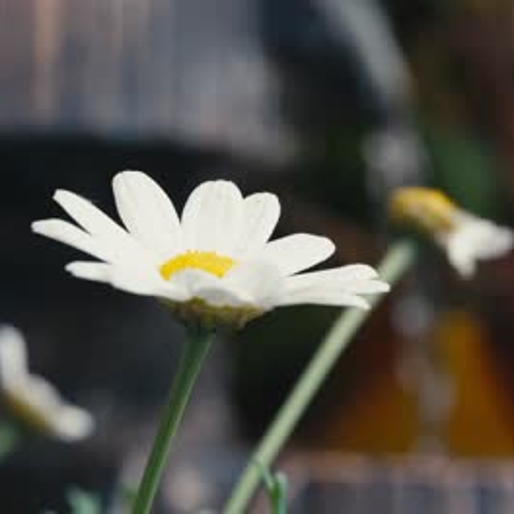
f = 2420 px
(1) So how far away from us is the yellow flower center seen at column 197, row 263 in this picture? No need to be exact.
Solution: The z-distance from the camera to the yellow flower center seen at column 197, row 263 is 0.29 metres.
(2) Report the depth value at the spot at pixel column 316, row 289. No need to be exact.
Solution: Relative to the camera, the spot at pixel column 316, row 289 sits at a depth of 0.27 metres.
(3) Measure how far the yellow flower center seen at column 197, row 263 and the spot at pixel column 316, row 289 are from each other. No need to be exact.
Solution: The real-world distance between the yellow flower center seen at column 197, row 263 and the spot at pixel column 316, row 289 is approximately 0.02 metres.
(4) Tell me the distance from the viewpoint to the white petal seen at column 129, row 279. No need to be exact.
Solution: The white petal seen at column 129, row 279 appears at a camera distance of 0.26 metres.
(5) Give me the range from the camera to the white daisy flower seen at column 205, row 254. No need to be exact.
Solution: The picture puts the white daisy flower seen at column 205, row 254 at a depth of 0.29 metres.
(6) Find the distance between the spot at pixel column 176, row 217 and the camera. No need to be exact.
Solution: The depth at the spot at pixel column 176, row 217 is 0.30 metres.
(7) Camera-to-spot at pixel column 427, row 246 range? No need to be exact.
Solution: The spot at pixel column 427, row 246 lies at roughly 0.42 metres from the camera.
